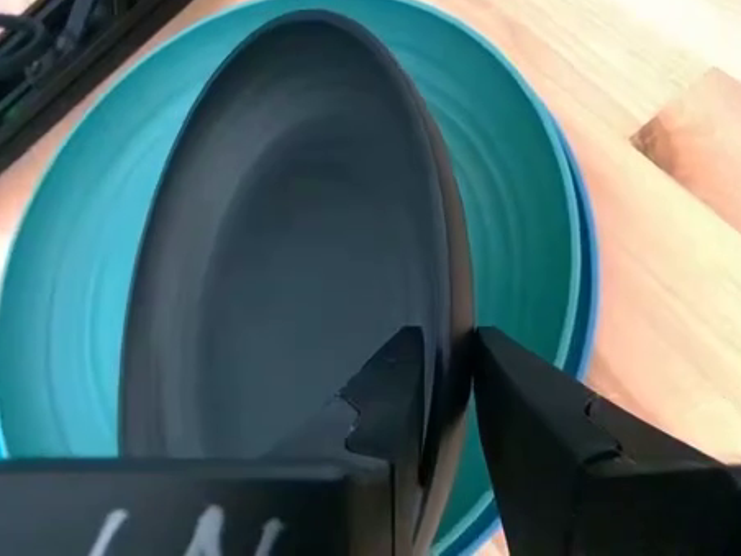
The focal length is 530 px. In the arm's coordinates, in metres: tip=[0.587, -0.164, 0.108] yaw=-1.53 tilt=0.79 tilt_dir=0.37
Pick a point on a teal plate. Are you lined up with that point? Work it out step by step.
Teal plate: pixel (69, 268)
Where the gripper would land if lowered straight down: (453, 358)
Gap right in the picture ≈ -0.202 m
Gap up in the picture ≈ 0.070 m
Picture right, in the arm's axes = (cos(yaw), sin(yaw)) = (cos(-1.53), sin(-1.53)) = (0.041, -0.999)
Picture up, in the arm's axes = (-sin(yaw), cos(yaw)) = (0.999, 0.041)
Move = gap right × picture right + gap up × picture up = -0.202 × (0.041, -0.999) + 0.070 × (0.999, 0.041) = (0.062, 0.205) m
New position = tip + move = (0.587, -0.164) + (0.062, 0.205) = (0.649, 0.041) m
Distance to move = √(0.062² + 0.205²) = 0.214 m
Lined up (within 0.02 m)? 0.214 ≥ 0.02, so no
